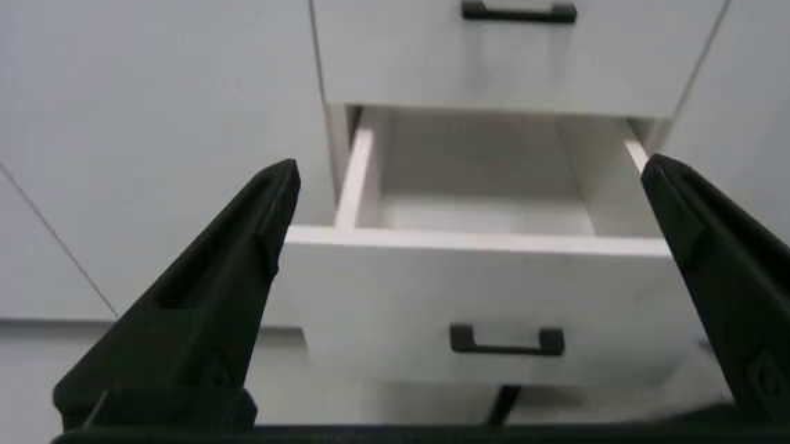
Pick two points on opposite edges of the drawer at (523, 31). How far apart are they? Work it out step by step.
Real span ≈ 36.5 cm
Opposite edges: (318, 31), (711, 31)
Span in pixels = 711 − 318 = 393 px
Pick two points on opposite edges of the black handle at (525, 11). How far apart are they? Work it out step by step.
Real span ≈ 10.0 cm
Opposite edges: (461, 9), (576, 14)
Span in pixels = √((576 − 461)² + (14 − 9)²) = 115 px
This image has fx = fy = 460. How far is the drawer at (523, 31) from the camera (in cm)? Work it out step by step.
Distance from the camera = focal length × real span ÷ span in pixels = 460 × 36.5 ÷ 393 = 42.7 cm
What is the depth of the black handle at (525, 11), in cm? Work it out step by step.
Distance from the camera = focal length × real span ÷ span in pixels = 460 × 10.0 ÷ 115 = 40.0 cm
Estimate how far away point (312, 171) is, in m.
0.501
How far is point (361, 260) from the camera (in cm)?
31.7
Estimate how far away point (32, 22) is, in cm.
39.0
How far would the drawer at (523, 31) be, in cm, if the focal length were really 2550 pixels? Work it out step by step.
Distance from the camera = focal length × real span ÷ span in pixels = 2550 × 36.5 ÷ 393 = 236.8 cm
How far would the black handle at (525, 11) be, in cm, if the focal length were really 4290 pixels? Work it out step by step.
Distance from the camera = focal length × real span ÷ span in pixels = 4290 × 10.0 ÷ 115 = 373.0 cm
